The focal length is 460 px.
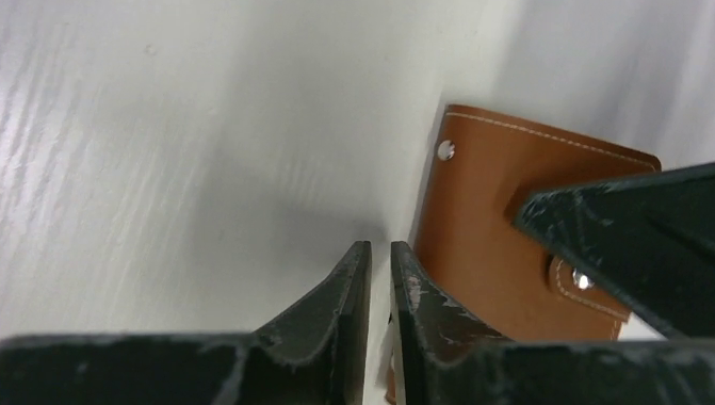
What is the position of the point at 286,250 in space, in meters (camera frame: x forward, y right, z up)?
(0.143, -0.022, -0.015)

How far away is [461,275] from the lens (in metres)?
0.15

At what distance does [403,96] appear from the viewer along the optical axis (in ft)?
0.49

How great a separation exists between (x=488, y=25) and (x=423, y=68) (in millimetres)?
31

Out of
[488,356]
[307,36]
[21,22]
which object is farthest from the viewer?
[307,36]

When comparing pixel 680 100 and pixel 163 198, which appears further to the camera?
pixel 680 100

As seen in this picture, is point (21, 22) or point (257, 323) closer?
point (21, 22)

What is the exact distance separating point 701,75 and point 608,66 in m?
0.07

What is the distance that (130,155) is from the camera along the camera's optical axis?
12.2cm

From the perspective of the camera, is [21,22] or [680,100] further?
[680,100]

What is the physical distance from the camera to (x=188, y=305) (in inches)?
5.27

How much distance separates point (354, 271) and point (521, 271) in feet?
0.23

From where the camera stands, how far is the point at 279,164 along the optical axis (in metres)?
0.14

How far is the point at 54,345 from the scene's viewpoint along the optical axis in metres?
0.04

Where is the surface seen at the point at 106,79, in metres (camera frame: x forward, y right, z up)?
(0.117, -0.063, 0.031)

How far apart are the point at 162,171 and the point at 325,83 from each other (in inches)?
2.06

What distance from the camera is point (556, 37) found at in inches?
6.78

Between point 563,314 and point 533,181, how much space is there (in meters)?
0.05

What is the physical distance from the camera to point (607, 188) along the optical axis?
127 mm

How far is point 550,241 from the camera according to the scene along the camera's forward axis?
133 millimetres

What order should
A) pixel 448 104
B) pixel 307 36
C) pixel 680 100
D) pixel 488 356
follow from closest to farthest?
pixel 488 356
pixel 307 36
pixel 448 104
pixel 680 100

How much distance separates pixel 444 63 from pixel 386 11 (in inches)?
1.06

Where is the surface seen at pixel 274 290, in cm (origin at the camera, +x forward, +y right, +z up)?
(14.3, -2.5, -2.7)
